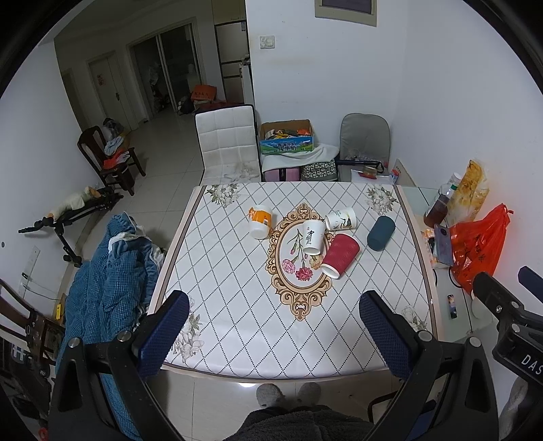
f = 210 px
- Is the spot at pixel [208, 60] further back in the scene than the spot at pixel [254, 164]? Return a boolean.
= true
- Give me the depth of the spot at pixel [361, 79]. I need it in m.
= 1.04
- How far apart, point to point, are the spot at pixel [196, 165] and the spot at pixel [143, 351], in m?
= 2.53
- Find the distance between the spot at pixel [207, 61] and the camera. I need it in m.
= 2.72
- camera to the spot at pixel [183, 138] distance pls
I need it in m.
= 2.81
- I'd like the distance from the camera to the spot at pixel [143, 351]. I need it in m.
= 0.06
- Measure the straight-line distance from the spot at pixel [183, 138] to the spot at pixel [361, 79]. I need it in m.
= 2.72
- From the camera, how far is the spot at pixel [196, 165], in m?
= 2.28
